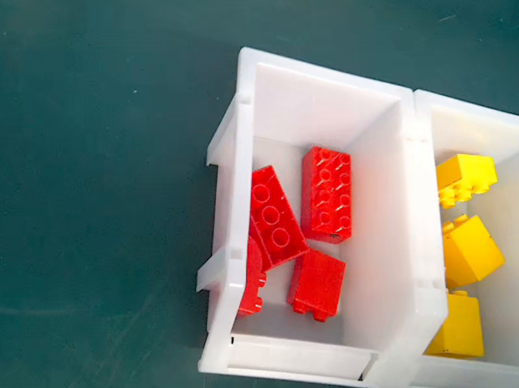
What's the actual width across the small red lego near (313, 295)?
(A) 0.7 inches
(B) 0.3 inches
(C) 0.2 inches
(D) 1.4 inches
D

What's the distance to the yellow brick near (460, 338) from the camera position?
(A) 16.9 inches
(B) 8.0 inches
(C) 5.5 inches
(D) 11.6 inches
D

depth of the small red lego near (313, 295)
(A) 11.7 inches
(B) 5.7 inches
A

